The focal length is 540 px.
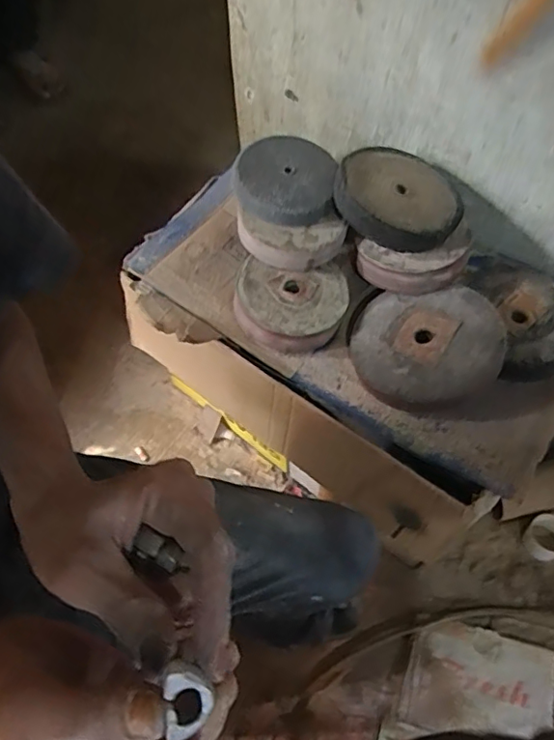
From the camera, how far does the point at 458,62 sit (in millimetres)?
644

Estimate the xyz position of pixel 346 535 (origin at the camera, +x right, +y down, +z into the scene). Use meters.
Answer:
(0.065, 0.155, 0.501)

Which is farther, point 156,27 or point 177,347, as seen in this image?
point 156,27

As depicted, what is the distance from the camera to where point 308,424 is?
701 millimetres

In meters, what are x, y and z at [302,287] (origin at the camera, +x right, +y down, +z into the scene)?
(0.035, -0.113, 0.732)

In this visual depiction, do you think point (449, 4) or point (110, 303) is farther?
point (110, 303)

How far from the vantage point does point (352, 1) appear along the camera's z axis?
2.208 ft

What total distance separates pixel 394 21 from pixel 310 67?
15.3cm

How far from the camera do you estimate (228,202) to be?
32.87 inches

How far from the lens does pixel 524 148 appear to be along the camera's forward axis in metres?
0.679

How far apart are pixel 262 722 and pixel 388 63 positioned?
3.149ft

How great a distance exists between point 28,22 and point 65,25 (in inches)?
10.65

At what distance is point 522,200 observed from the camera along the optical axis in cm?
73.2

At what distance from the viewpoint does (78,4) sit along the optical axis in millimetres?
1717

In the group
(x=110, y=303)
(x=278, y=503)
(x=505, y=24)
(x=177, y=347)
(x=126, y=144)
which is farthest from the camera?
(x=126, y=144)

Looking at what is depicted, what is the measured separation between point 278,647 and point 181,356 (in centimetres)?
48.7

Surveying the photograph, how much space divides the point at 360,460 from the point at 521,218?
1.345 feet

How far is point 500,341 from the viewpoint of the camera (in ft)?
2.151

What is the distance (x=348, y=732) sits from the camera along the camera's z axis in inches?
31.49

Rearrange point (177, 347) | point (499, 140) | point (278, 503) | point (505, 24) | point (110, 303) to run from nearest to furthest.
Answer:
point (278, 503), point (505, 24), point (499, 140), point (177, 347), point (110, 303)

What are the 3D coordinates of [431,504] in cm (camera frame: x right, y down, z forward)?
(18.7, 16.2, 64.5)

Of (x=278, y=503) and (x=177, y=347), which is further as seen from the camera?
(x=177, y=347)

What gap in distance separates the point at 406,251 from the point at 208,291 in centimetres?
27.7
